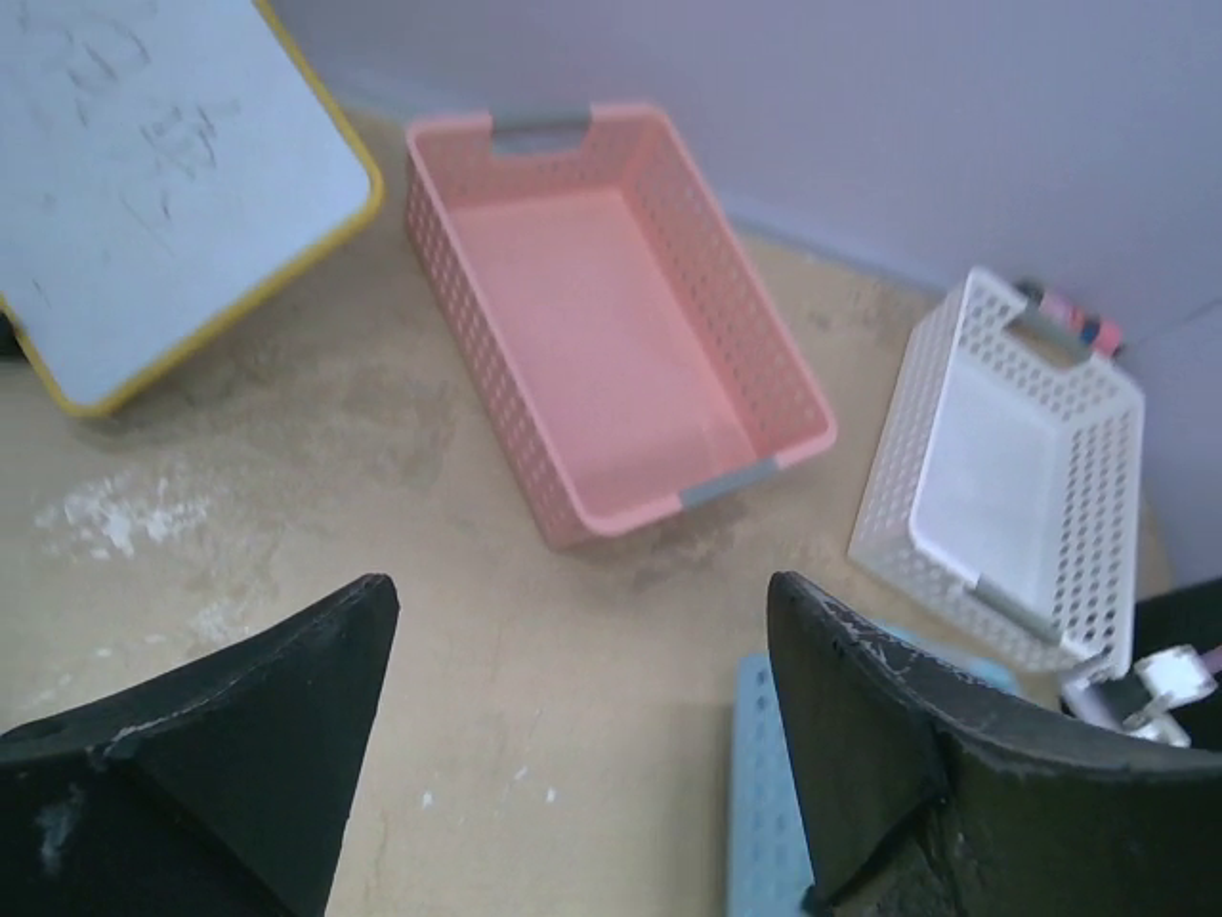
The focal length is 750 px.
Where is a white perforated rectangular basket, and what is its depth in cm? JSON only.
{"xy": [1003, 491], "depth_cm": 67.6}
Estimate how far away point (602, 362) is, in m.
0.56
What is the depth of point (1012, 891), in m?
0.06
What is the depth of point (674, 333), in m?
0.60
